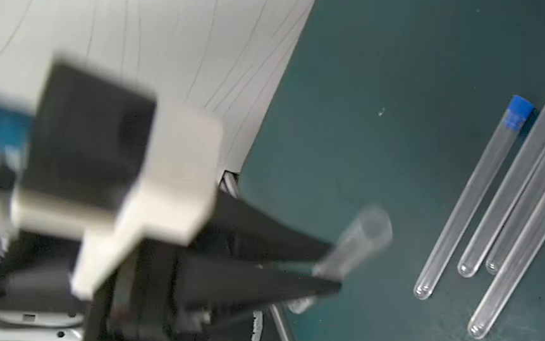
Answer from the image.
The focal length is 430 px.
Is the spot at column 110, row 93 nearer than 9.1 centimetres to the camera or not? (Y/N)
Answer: N
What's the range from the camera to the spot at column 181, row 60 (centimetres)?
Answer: Around 69.3 centimetres.
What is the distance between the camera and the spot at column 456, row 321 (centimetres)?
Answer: The spot at column 456, row 321 sits about 28.0 centimetres away.
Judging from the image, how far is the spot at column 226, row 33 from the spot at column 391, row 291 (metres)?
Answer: About 0.458 metres apart.
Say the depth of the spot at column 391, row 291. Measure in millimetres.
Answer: Roughly 352 millimetres from the viewpoint.
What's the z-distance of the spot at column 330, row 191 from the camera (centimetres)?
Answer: The depth is 48.7 centimetres.
